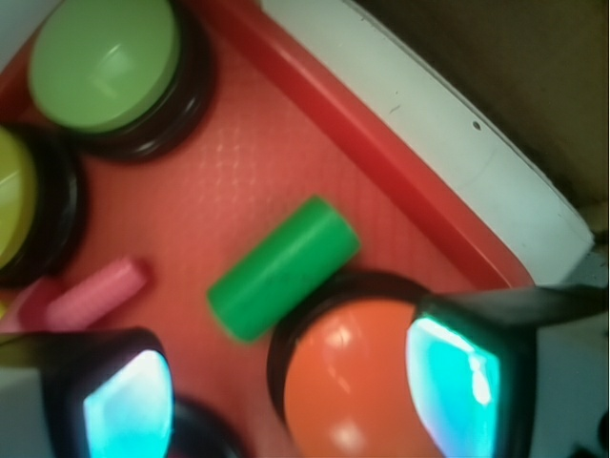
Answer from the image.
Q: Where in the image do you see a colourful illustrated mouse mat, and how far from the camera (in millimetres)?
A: No colourful illustrated mouse mat in view, so I can't say.
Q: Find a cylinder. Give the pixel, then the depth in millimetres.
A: column 282, row 266, 118 millimetres
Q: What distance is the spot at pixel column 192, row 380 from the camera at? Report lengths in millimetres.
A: Close to 147 millimetres.
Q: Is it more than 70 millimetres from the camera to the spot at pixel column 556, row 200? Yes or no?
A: Yes.
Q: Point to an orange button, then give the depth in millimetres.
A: column 353, row 381, 110 millimetres
